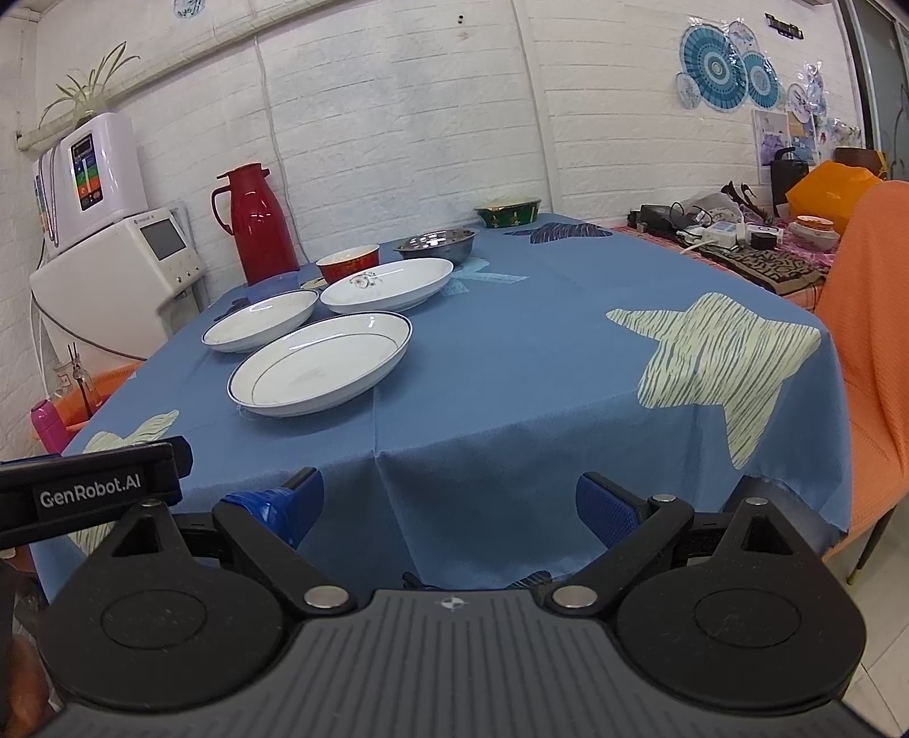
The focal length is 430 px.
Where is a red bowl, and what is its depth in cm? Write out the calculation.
Pixel: (333, 267)
Opposite edges: (321, 273), (378, 250)
Span in the image = sqrt((378 - 321)^2 + (273 - 250)^2) = 61 px
True span: about 9.6 cm
Depth = focal length * true span / span in the image = 430 * 9.6 / 61 = 67.7 cm
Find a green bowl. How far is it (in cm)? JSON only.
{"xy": [516, 213], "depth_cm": 91.5}
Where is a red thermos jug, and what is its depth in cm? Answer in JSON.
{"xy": [260, 234], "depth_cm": 88.4}
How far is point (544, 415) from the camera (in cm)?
27.7
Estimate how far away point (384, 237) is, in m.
1.046
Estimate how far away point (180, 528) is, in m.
0.072
